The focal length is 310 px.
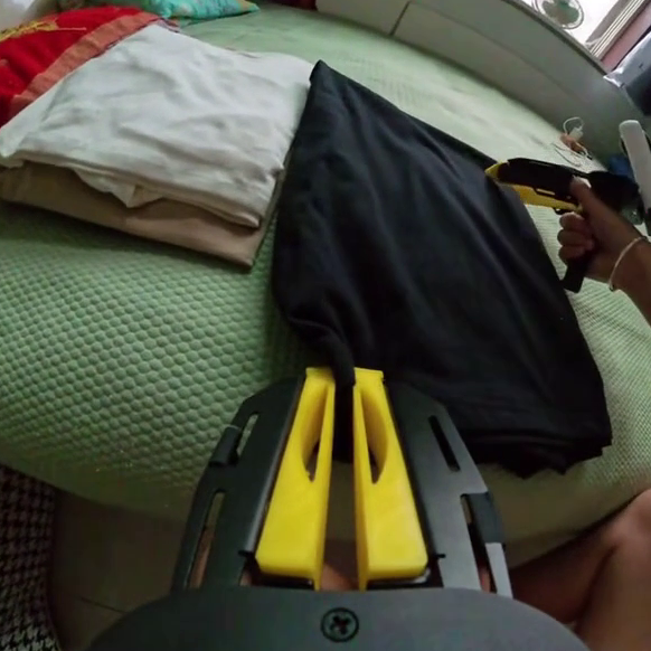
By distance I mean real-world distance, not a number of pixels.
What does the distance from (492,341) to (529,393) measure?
2.34 inches

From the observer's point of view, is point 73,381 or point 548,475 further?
point 548,475

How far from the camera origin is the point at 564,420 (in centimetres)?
23.6

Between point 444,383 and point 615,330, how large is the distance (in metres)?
0.379

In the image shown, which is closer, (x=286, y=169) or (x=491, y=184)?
(x=286, y=169)

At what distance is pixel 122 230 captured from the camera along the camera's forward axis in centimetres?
24.2

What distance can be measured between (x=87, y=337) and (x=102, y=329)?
0.012 meters

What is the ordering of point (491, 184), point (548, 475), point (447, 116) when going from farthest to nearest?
1. point (447, 116)
2. point (491, 184)
3. point (548, 475)

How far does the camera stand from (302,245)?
0.789ft

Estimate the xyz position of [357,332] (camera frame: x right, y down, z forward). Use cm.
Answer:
(2.3, 0.5, 22.4)

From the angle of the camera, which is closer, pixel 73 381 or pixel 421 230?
pixel 73 381

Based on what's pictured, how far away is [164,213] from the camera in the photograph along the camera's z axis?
0.237 metres

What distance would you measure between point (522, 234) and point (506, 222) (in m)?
0.026

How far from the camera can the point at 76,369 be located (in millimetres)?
180

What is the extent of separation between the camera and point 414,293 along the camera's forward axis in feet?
0.832

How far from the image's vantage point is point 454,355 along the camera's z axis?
0.241m

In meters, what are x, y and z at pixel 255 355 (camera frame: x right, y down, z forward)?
(-0.049, 0.020, 0.218)

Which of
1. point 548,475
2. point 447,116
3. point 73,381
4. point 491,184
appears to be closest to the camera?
point 73,381

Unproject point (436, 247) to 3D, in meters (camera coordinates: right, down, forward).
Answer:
(0.104, -0.077, 0.287)

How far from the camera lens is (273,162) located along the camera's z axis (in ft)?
0.868

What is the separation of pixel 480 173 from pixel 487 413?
0.347 meters

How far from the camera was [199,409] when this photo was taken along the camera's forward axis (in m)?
0.194

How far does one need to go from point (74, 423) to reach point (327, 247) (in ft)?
0.742
